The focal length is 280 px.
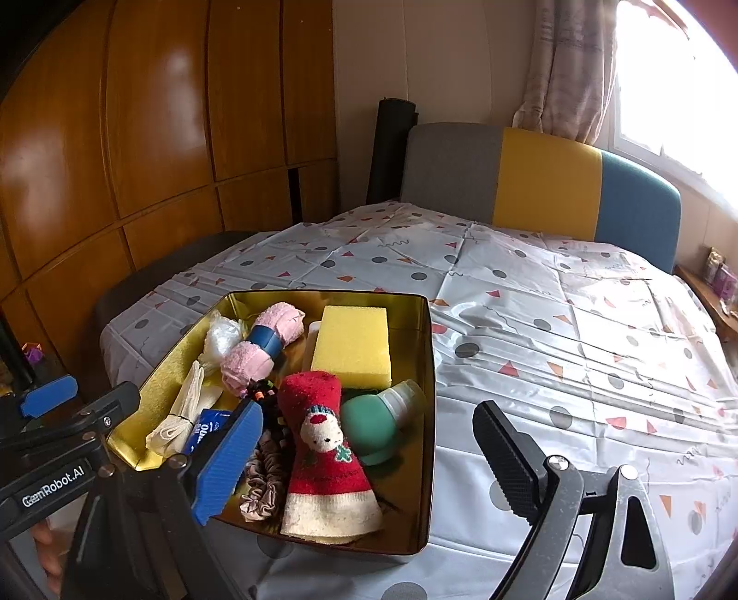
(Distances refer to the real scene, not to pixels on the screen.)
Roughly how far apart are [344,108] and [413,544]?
1652 mm

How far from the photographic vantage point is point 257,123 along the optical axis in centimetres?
86.1

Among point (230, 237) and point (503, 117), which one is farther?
point (503, 117)

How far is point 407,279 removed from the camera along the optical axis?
47.4 centimetres

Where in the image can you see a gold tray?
[426, 369]

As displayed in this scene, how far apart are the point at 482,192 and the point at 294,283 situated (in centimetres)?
75.9

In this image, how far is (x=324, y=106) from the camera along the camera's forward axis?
1131 mm

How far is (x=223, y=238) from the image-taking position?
0.78 meters

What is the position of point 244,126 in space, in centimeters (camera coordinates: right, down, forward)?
(-47.0, -75.1, 82.1)

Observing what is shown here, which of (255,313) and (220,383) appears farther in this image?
(255,313)

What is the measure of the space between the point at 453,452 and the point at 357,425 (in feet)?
0.29

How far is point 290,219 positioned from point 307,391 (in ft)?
3.89

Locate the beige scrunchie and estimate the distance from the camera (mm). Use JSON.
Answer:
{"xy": [263, 480], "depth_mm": 183}

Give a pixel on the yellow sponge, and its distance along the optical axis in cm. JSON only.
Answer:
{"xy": [353, 346], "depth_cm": 25.8}

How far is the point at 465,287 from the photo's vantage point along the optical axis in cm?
44.8

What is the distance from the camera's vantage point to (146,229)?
655 millimetres

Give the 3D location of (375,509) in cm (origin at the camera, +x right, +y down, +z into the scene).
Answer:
(0.6, 12.7, 16.2)

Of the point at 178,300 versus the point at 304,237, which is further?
the point at 304,237

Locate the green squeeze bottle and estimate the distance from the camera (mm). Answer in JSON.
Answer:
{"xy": [375, 423], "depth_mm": 211}

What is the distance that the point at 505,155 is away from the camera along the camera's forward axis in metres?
0.77

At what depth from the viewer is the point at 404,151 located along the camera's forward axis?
3.351 feet
